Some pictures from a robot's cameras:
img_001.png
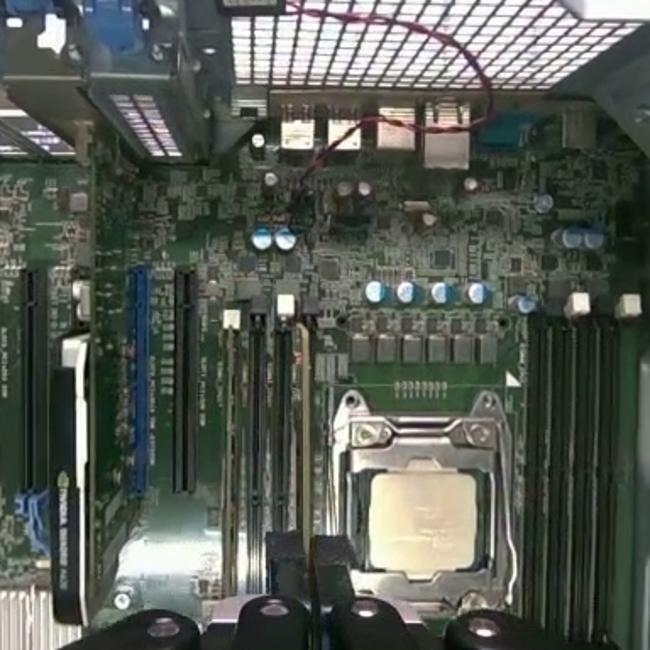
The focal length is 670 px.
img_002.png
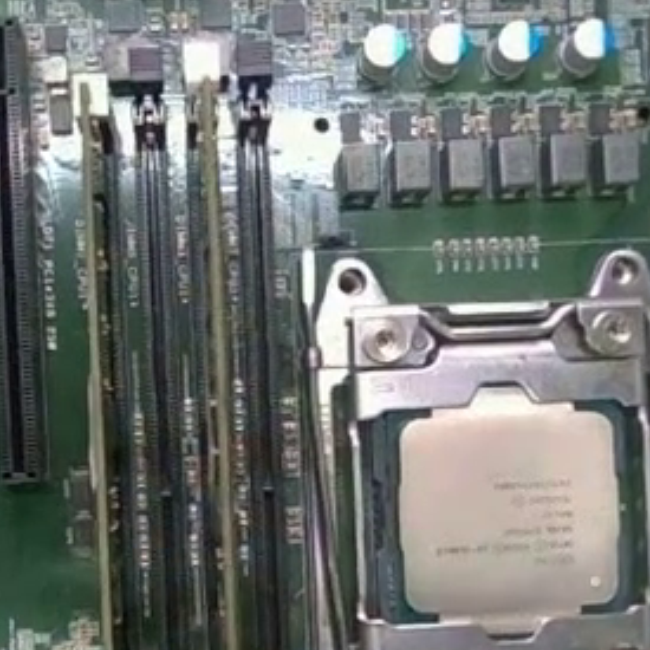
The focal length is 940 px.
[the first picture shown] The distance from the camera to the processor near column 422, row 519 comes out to 26.8 cm.
